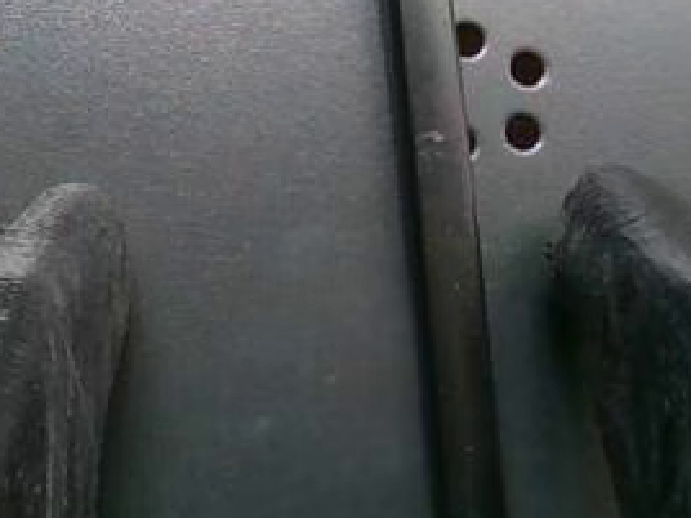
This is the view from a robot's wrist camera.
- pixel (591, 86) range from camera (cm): 11.8
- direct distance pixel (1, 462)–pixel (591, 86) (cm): 8.0
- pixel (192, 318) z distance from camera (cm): 10.7
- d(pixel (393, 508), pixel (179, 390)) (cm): 2.4
